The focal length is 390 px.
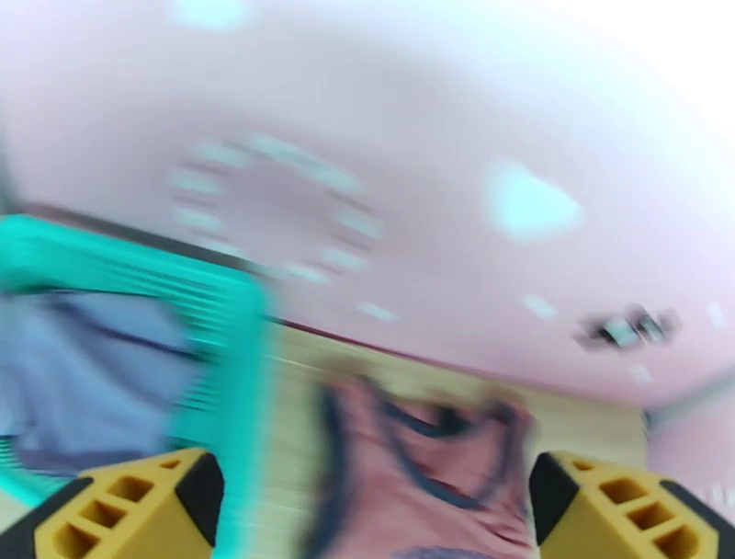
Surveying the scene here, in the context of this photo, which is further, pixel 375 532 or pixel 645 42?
pixel 375 532

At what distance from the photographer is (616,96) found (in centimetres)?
18.3

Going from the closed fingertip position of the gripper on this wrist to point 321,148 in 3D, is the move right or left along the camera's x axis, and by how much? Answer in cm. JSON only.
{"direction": "left", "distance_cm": 3.7}

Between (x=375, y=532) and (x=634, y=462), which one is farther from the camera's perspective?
(x=634, y=462)

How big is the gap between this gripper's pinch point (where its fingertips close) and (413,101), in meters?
0.209

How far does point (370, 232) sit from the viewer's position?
320mm

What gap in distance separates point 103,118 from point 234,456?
0.293 metres

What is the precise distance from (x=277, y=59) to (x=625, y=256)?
328 mm

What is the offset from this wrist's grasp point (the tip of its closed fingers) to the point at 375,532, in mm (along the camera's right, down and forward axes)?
(2, 203, 247)

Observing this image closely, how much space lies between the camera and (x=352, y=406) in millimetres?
387

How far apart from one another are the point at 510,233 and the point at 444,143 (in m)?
0.103

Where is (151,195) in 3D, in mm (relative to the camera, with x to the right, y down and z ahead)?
(-201, -85, 302)

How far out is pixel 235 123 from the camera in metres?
0.240

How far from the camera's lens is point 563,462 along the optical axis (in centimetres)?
7.9

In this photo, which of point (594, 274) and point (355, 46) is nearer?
point (355, 46)

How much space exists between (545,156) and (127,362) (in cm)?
40.3

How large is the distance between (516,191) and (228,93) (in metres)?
0.216

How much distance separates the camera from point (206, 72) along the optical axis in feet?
0.670

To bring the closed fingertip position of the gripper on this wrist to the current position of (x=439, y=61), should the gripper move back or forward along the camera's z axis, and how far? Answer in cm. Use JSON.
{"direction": "forward", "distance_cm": 10.2}

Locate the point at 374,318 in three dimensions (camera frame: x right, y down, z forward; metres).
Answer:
(0.003, 0.033, 0.430)

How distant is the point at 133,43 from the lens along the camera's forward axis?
17.9cm

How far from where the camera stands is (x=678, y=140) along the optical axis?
7.53 inches

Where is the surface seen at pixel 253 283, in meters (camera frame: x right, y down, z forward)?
(-0.107, -0.004, 0.339)

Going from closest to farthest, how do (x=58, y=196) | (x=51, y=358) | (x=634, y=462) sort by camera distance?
(x=51, y=358) < (x=58, y=196) < (x=634, y=462)

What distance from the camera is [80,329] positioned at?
11.79 inches

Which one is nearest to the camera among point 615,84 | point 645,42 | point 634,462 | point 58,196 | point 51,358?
point 645,42

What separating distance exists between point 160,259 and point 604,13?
393 mm
